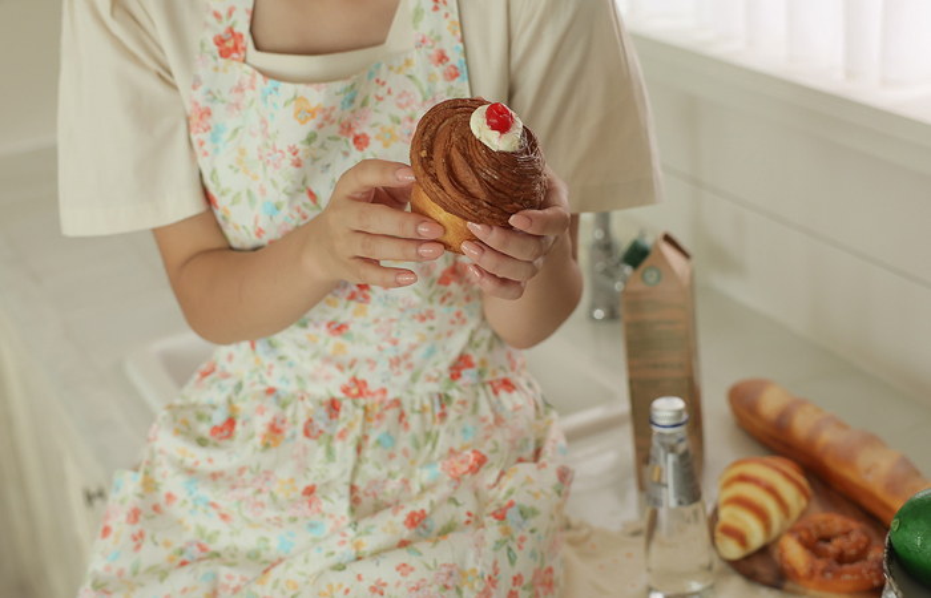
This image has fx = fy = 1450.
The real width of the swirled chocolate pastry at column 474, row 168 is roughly 0.09 meters.
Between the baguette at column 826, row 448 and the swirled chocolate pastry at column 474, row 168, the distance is 0.46 meters.
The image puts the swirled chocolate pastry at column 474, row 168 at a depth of 0.99 meters.
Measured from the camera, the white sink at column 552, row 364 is 1.63 meters away.
